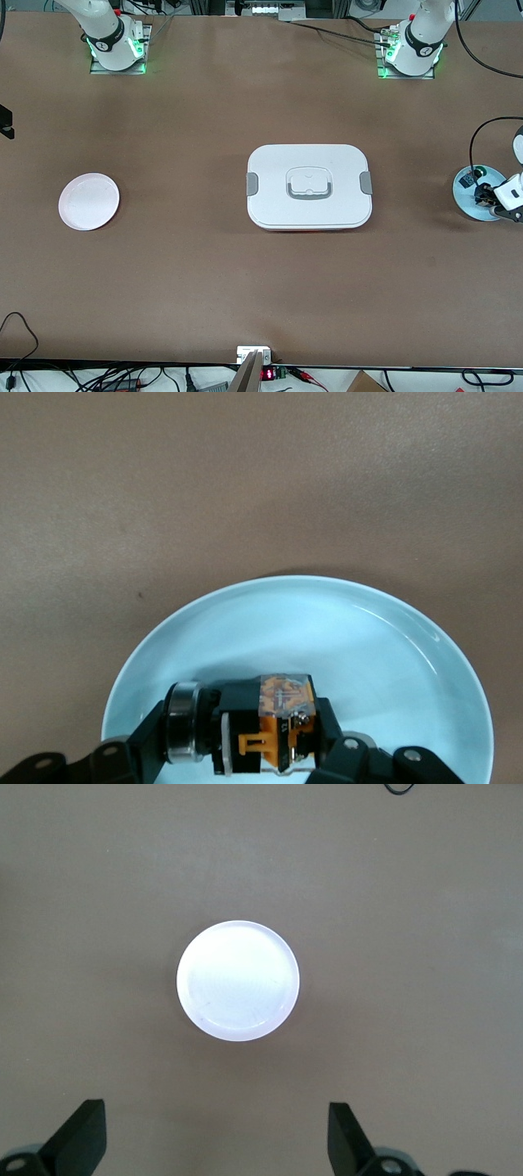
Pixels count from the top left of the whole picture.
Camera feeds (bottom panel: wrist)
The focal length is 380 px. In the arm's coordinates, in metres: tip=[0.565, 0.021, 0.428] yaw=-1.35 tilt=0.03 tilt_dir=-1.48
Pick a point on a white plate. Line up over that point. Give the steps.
White plate: pixel (237, 982)
Going straight down, the gripper lands at: (226, 978)
Error right in the picture ≈ 0.017 m
Error up in the picture ≈ -0.007 m
Picture right, in the arm's axes = (cos(yaw), sin(yaw)) = (cos(-1.35), sin(-1.35)) = (0.219, -0.976)
Picture up, in the arm's axes = (-sin(yaw), cos(yaw)) = (0.976, 0.219)
Move = error right × picture right + error up × picture up = 0.017 × (0.219, -0.976) + (-0.007) × (0.976, 0.219) = (-0.003, -0.018) m
Goal = tip + move = (0.565, 0.021) + (-0.003, -0.018) = (0.562, 0.003) m
Distance to move = √((-0.003)² + (-0.018)²) = 0.018 m
Lined up already (within 0.02 m)? 0.018 < 0.02, so yes
